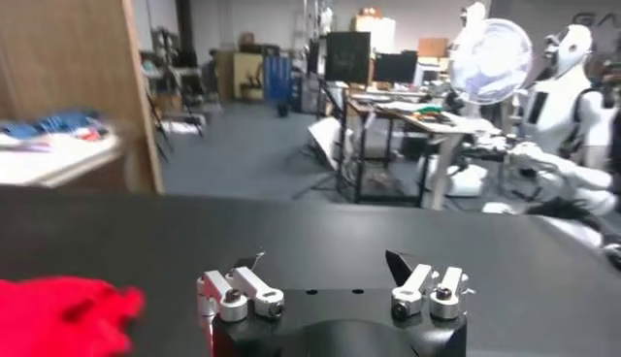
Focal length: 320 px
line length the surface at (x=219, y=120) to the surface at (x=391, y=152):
3.0 meters.
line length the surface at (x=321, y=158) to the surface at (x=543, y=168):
2.4 meters.
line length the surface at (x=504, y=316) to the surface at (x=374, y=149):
3.4 meters.
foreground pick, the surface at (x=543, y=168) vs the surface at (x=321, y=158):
The surface at (x=543, y=168).
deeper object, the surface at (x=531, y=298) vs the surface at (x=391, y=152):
The surface at (x=391, y=152).
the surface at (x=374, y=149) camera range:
3.7 meters.
